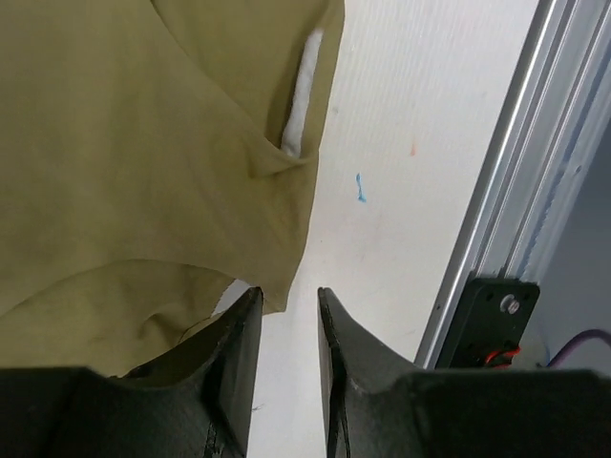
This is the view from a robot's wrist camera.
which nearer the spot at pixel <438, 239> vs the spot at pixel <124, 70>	the spot at pixel <124, 70>
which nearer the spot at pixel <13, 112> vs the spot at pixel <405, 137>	the spot at pixel <13, 112>
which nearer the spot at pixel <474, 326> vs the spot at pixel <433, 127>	the spot at pixel <433, 127>
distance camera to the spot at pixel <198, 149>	14.9 centimeters
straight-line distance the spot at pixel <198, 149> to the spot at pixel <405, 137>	10.3 centimeters
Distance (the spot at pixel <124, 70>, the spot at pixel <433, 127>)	14.6 centimeters
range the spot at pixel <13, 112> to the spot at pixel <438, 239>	20.9 centimeters
